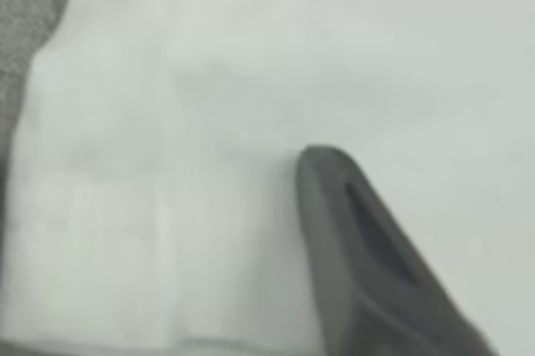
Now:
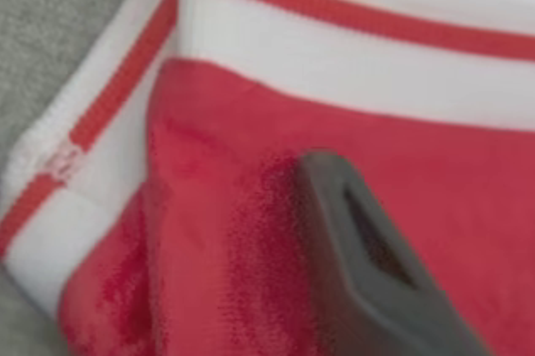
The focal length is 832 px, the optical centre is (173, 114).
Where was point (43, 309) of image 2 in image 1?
moved
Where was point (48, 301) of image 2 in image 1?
moved
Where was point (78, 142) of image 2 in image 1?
moved
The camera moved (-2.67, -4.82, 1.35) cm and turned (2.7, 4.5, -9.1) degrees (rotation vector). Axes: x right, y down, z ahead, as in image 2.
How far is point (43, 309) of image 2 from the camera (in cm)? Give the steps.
Match in image 1: it moved, so can't triangulate
Estimated depth ≈ 9.7 cm
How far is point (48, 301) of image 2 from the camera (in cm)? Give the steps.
Match in image 1: it moved, so can't triangulate
Estimated depth ≈ 9.6 cm
